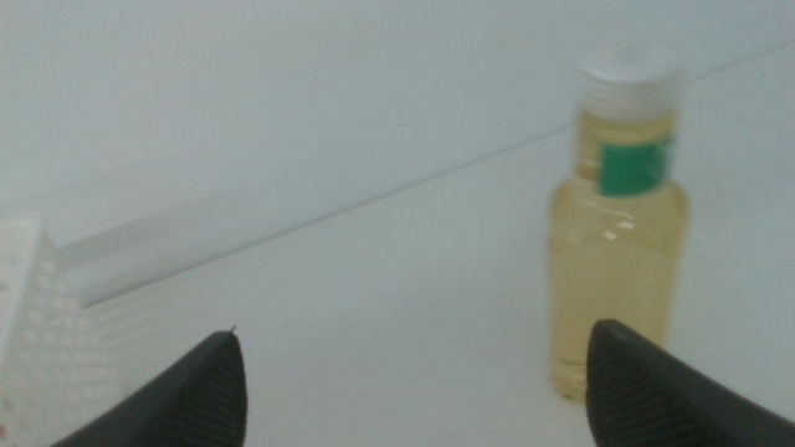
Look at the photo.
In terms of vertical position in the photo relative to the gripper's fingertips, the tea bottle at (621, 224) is further up.
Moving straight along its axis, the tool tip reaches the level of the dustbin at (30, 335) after 5.8 inches.
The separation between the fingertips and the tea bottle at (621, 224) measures 6.6 inches.
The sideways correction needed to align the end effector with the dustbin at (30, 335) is 7.5 inches to the left.
